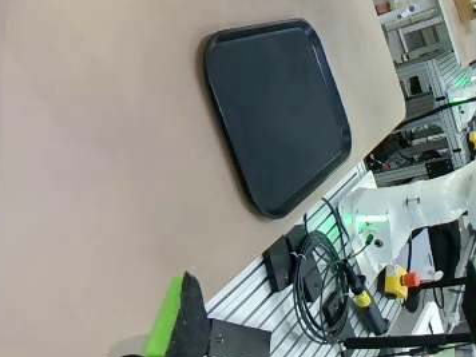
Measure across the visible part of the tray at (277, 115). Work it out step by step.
True size: about 26.7 cm
Edges: (250, 27), (308, 194)
Size in the image = sqrt((308 - 250)^2 + (194 - 27)^2) = 177 px
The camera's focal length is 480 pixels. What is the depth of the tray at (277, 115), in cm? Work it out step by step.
Depth = focal length * true size / size in the image = 480 * 26.7 / 177 = 72.4 cm
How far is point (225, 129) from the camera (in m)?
0.60
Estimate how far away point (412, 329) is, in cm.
121.7
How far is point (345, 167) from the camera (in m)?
0.88
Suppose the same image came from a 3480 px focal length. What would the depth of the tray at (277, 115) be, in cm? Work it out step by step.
Depth = focal length * true size / size in the image = 3480 * 26.7 / 177 = 524.9 cm
